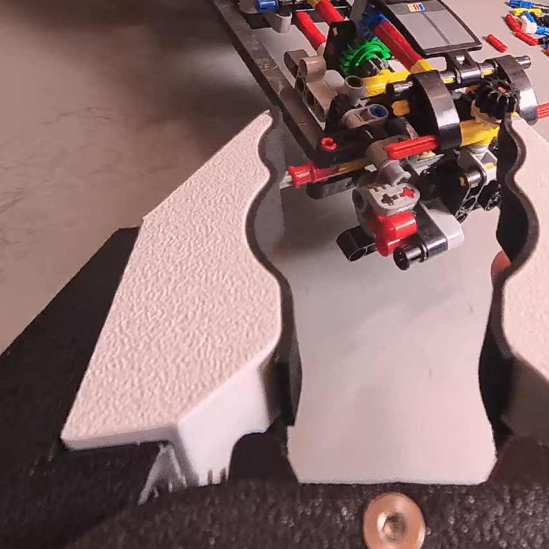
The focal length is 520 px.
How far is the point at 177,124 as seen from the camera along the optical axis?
24.1cm

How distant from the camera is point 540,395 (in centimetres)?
6.7

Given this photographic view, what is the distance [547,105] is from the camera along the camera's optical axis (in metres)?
0.153

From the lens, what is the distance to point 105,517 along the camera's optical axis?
0.216ft

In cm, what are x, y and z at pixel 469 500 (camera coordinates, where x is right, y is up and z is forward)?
(2.0, -2.2, 5.4)

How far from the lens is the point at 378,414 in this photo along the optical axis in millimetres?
189

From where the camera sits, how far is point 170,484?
0.232 feet

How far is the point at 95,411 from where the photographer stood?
7.5cm

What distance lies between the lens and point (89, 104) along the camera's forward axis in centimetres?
24.1

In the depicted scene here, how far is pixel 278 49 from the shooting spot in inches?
10.60
